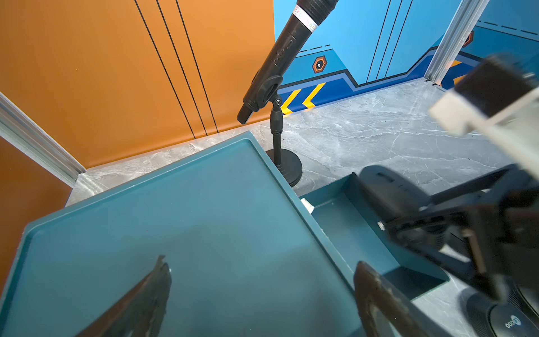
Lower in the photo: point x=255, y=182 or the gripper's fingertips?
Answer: the gripper's fingertips
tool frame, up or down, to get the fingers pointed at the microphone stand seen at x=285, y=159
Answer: down
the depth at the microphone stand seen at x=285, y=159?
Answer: 454 mm
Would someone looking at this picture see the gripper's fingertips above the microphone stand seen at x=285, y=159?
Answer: no
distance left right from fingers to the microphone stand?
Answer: 52 mm to the right
